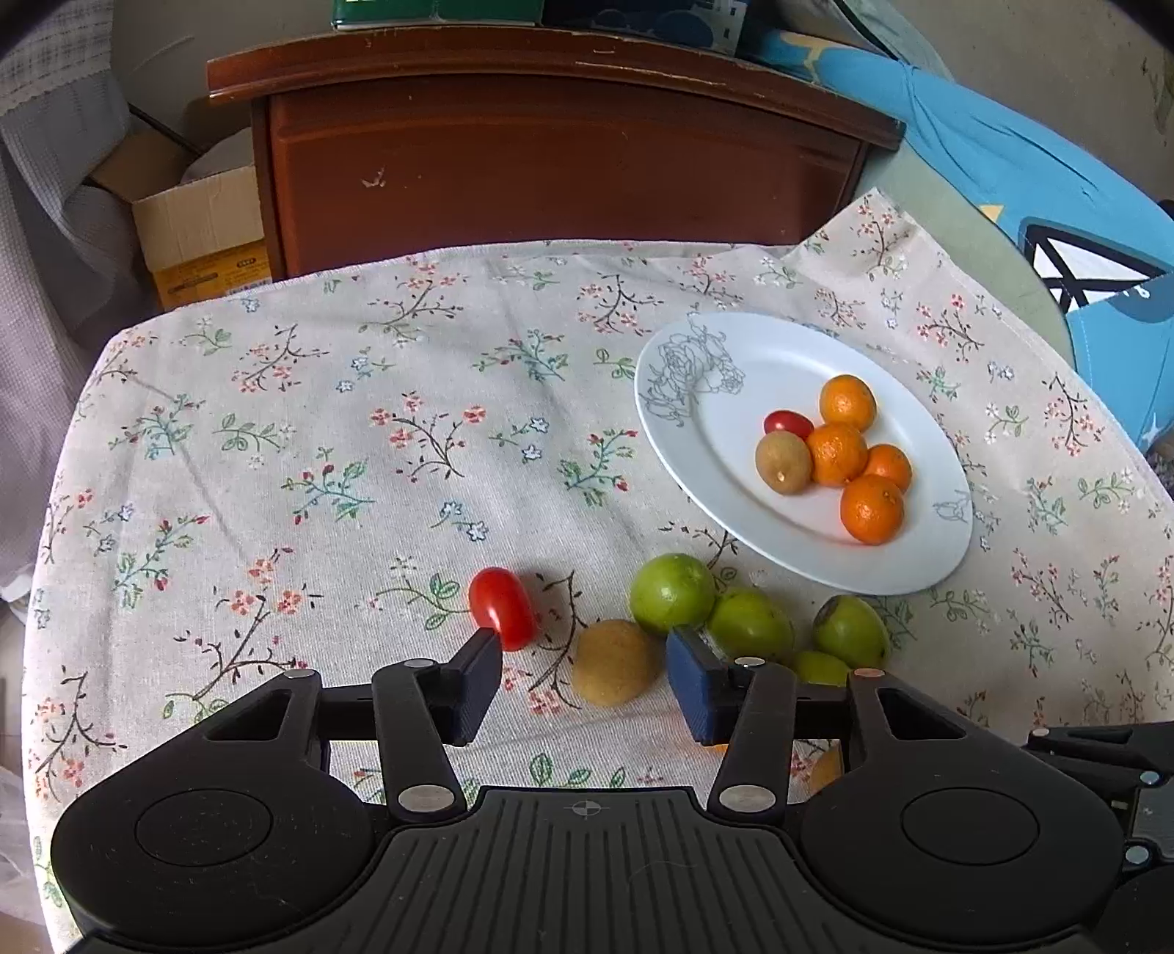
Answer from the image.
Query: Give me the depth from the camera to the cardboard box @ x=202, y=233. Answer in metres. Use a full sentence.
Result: The cardboard box @ x=202, y=233 lies at roughly 0.330 metres from the camera.
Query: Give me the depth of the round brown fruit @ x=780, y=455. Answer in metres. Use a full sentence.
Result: The round brown fruit @ x=780, y=455 lies at roughly 0.235 metres from the camera.
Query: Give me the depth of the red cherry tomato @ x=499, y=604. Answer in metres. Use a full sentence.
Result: The red cherry tomato @ x=499, y=604 lies at roughly 0.181 metres from the camera.
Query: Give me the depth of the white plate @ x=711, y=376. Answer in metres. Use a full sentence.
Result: The white plate @ x=711, y=376 lies at roughly 0.295 metres from the camera.
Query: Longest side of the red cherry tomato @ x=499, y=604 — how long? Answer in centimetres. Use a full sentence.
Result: Along its longest axis, the red cherry tomato @ x=499, y=604 measures 3.0 centimetres.
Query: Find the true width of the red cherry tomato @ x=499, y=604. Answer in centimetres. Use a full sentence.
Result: The estimated width of the red cherry tomato @ x=499, y=604 is 1.9 centimetres.
